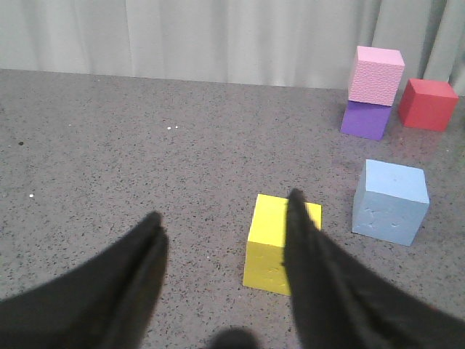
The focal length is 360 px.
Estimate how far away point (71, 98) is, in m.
0.617
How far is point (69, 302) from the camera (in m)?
0.067
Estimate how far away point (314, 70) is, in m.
0.679
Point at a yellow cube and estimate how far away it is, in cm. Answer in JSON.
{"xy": [272, 243], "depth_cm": 29.1}
